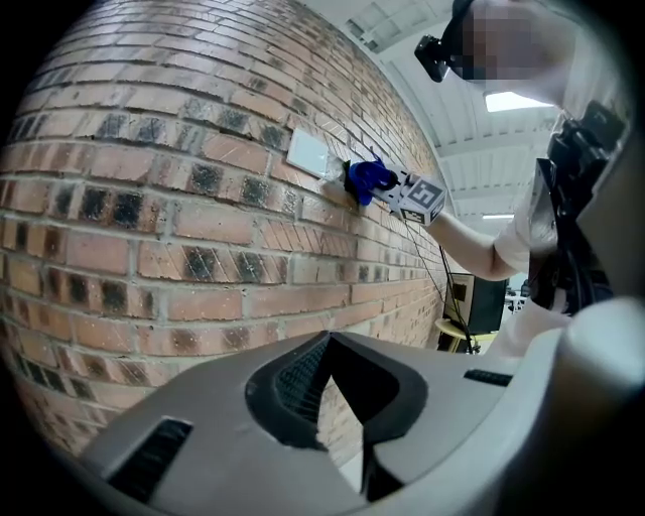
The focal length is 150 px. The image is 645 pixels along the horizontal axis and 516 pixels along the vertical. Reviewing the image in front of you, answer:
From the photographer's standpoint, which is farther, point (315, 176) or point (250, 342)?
point (315, 176)

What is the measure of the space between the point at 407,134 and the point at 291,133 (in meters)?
0.894

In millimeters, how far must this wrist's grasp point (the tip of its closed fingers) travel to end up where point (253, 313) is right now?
181

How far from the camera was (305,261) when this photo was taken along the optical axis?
29.7 cm

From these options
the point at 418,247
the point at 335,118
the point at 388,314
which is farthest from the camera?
the point at 418,247

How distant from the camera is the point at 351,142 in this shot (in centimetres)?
37.7

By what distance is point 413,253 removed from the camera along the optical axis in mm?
703

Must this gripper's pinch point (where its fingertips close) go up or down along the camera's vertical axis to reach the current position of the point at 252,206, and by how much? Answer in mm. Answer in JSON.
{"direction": "up", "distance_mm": 135}

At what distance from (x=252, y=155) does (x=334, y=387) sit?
0.589 m

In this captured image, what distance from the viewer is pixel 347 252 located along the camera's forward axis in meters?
0.373

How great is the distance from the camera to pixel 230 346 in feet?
0.673

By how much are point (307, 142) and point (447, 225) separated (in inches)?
14.65

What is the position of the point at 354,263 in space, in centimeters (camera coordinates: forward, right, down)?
(39.3, 7.8, 1.8)

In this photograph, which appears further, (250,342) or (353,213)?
(353,213)

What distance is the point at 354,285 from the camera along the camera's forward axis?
39.6cm

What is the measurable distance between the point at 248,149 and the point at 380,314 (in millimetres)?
586

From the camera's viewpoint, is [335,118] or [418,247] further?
[418,247]

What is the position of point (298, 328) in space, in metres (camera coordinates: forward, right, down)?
(0.290, -0.052, 0.146)

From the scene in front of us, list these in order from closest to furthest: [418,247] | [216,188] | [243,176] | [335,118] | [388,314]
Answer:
[216,188]
[243,176]
[335,118]
[388,314]
[418,247]

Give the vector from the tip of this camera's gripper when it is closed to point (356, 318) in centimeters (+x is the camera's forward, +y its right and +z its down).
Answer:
(30.1, 8.3, 12.5)

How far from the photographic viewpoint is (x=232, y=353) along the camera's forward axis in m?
0.206

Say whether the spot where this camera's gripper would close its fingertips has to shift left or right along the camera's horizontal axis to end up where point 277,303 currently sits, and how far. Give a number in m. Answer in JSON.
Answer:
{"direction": "left", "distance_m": 0.092}

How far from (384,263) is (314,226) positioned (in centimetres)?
30.8

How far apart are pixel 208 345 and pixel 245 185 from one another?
10.20 inches

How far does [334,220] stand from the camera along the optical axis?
34.1 centimetres

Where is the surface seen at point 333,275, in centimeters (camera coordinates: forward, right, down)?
(34.6, 2.0, 4.4)

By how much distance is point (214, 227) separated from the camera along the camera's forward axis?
191 mm
